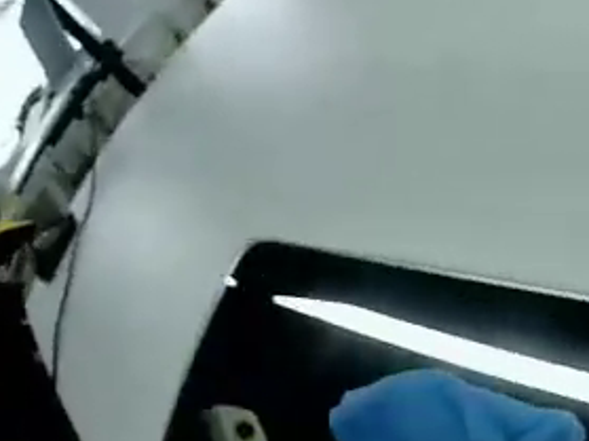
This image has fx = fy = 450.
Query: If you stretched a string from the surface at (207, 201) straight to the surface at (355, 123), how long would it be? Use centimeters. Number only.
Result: 12.5
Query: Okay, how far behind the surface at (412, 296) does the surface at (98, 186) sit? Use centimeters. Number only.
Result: 45.2
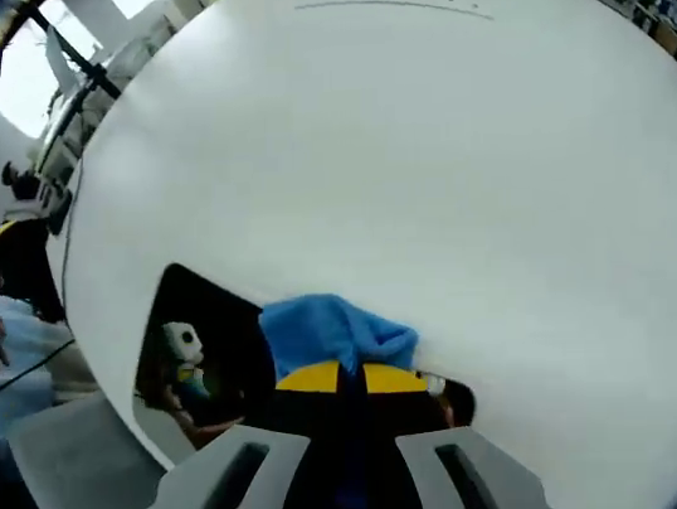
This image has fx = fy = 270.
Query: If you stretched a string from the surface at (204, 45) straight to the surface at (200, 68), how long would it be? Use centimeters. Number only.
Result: 10.4
